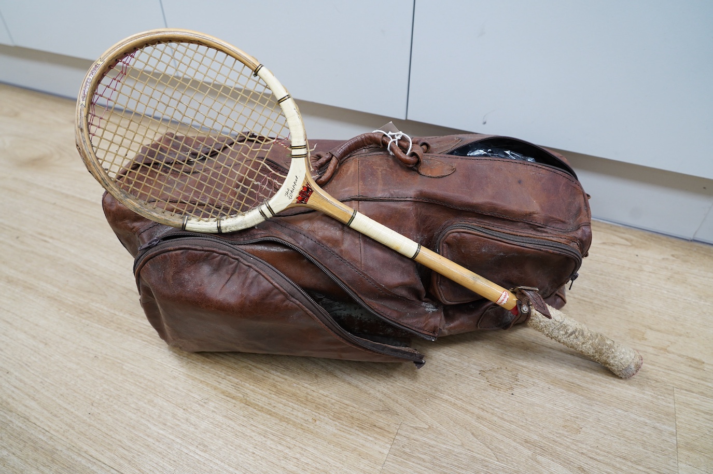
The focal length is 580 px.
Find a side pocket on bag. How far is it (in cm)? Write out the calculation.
Pixel: (241, 305)
Opposite edges: (135, 270), (421, 363)
Size in pixels = sqrt((421 - 135)^2 + (363 - 270)^2) = 301 px
Physical size: about 32.2 cm
Depth = focal length * physical size / size in pixels = 580 * 32.2 / 301 = 62.0 cm
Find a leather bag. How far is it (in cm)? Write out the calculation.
Pixel: (355, 272)
Opposite edges: (138, 289), (587, 211)
Size in pixels = sqrt((587 - 138)^2 + (289 - 211)^2) = 456 px
Physical size: about 50.7 cm
Depth = focal length * physical size / size in pixels = 580 * 50.7 / 456 = 64.5 cm
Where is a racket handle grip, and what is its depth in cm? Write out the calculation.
Pixel: (587, 343)
Opposite edges: (532, 314), (639, 368)
Size in pixels = sqrt((639 - 532)^2 + (368 - 314)^2) = 120 px
Physical size: about 13.6 cm
Depth = focal length * physical size / size in pixels = 580 * 13.6 / 120 = 65.7 cm
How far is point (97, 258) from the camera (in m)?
0.84
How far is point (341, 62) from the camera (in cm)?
91.1
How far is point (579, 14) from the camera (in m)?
0.73
